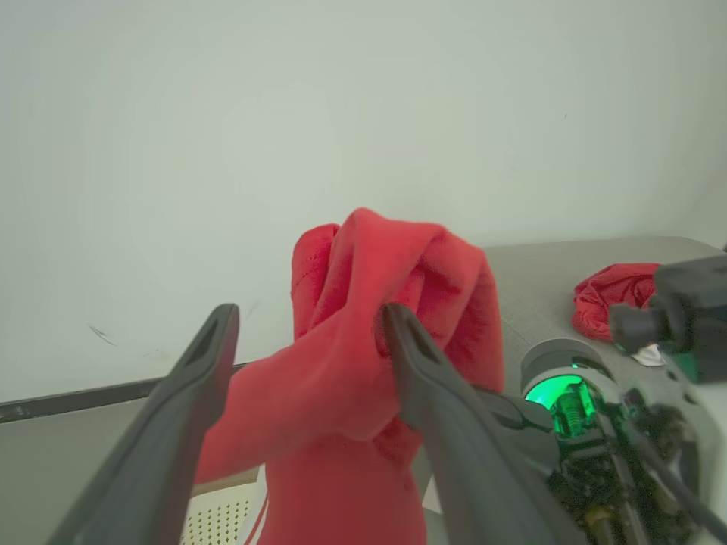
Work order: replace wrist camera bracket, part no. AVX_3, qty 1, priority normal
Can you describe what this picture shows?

A gripper's two dark fingers are around a bunched red cloth in front of a pale wall, with a perforated cream item below, another red cloth further back and a green-lit device on the right.

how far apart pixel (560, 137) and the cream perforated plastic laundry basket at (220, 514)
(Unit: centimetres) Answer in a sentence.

As the crow flies, pixel (560, 137) to the cream perforated plastic laundry basket at (220, 514) is 86.3 cm.

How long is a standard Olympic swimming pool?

An Olympic swimming pool is 50 metres long.

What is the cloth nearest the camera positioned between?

The two gripper fingers

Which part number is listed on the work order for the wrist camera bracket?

AVX_3

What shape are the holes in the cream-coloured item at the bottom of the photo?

They are small and round.

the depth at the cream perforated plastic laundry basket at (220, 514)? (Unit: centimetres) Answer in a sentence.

From the viewpoint of this photo, the cream perforated plastic laundry basket at (220, 514) is 46.4 cm away.

